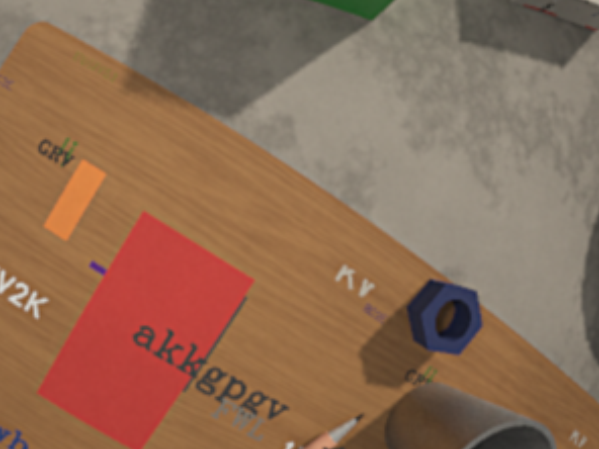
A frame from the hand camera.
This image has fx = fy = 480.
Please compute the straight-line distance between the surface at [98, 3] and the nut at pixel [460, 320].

0.278 m

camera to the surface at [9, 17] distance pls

0.220 m

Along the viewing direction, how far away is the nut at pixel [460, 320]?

0.276 m

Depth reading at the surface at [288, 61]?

0.257 m

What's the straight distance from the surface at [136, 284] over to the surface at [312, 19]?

0.178 m

